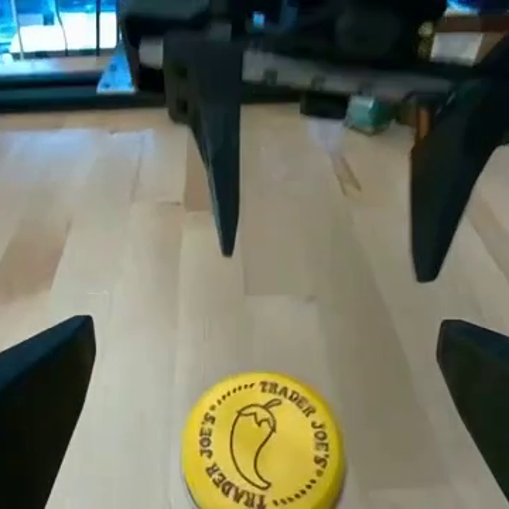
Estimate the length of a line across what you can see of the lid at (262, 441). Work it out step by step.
Real size ≈ 4.6 cm
Endpoints: (183, 441), (341, 441)
Size in the image = 341 - 183 = 158 px
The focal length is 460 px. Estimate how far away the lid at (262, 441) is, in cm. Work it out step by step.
Depth = focal length · real size / size in the image = 460 · 4.6 / 158 = 13.4 cm
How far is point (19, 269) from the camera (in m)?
0.35
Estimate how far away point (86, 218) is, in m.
0.39
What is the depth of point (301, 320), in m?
0.30
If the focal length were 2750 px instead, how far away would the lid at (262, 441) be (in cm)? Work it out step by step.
Depth = focal length · real size / size in the image = 2750 · 4.6 / 158 = 80.1 cm
